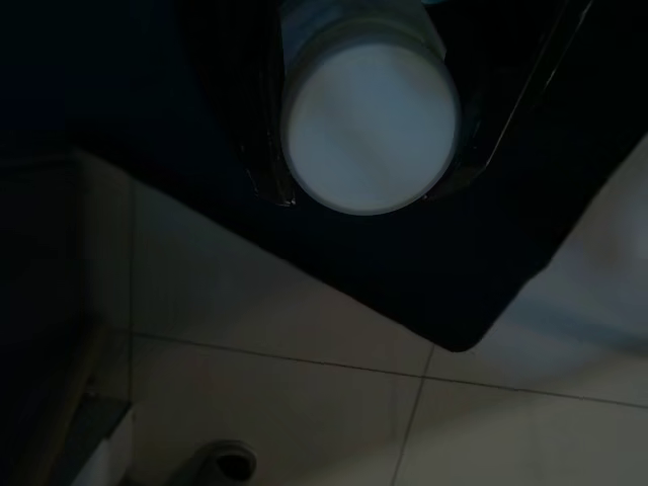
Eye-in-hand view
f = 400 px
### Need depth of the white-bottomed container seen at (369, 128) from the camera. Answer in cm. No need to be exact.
Approximately 7 cm.

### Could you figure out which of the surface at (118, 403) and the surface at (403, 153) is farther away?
The more distant is the surface at (118, 403).

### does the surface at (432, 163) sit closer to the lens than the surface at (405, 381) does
Yes

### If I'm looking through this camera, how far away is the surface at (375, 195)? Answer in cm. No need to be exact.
Depth: 8 cm.

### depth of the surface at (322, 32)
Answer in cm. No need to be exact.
About 7 cm from the camera.

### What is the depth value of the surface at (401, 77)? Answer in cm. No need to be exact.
Close to 7 cm.

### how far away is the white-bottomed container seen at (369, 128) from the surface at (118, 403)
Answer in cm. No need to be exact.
They're about 96 cm apart.

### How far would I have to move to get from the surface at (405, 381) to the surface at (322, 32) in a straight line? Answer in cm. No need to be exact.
The distance is about 85 cm.

